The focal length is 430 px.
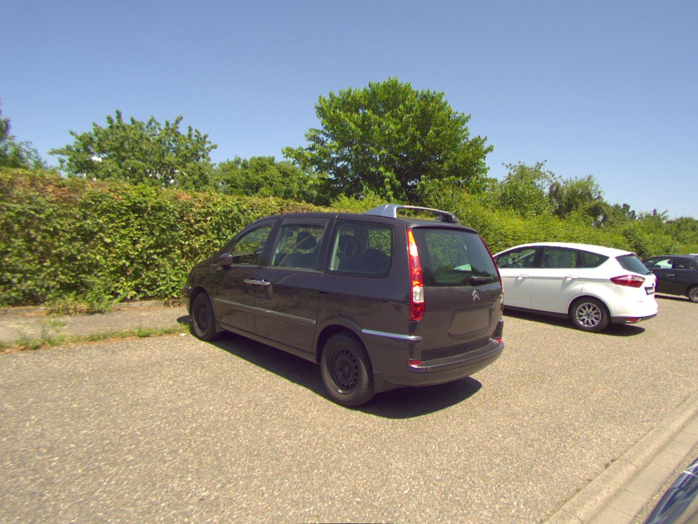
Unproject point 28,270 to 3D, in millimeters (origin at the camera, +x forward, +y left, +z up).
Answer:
(6605, 4884, -120)

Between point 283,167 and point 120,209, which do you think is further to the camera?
point 283,167

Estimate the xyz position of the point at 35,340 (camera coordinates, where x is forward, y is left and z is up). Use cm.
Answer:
(503, 364, -88)

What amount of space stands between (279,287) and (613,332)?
6496 millimetres

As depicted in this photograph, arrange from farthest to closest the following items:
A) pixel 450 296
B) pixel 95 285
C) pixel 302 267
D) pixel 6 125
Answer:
pixel 6 125, pixel 95 285, pixel 302 267, pixel 450 296

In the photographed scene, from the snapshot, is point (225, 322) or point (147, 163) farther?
point (147, 163)

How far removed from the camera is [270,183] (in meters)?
37.1

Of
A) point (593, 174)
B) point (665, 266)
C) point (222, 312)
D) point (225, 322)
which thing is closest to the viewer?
point (225, 322)

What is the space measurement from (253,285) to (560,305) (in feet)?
21.0

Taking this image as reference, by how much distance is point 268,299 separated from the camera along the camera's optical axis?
4.75 meters

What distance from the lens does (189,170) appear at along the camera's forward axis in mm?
17894

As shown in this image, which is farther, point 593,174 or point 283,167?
point 283,167

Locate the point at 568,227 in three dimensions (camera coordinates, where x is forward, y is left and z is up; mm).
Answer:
(18768, -9508, 1425)

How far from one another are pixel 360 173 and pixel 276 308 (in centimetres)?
1962

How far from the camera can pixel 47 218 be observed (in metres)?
6.53

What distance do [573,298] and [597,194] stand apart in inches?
1116

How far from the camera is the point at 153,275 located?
7584mm

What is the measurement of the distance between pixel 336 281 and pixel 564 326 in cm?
608

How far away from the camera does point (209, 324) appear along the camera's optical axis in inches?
227

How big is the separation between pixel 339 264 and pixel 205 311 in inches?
125

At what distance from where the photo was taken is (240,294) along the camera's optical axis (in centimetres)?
515

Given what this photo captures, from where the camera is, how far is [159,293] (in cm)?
770

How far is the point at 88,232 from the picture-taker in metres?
6.90
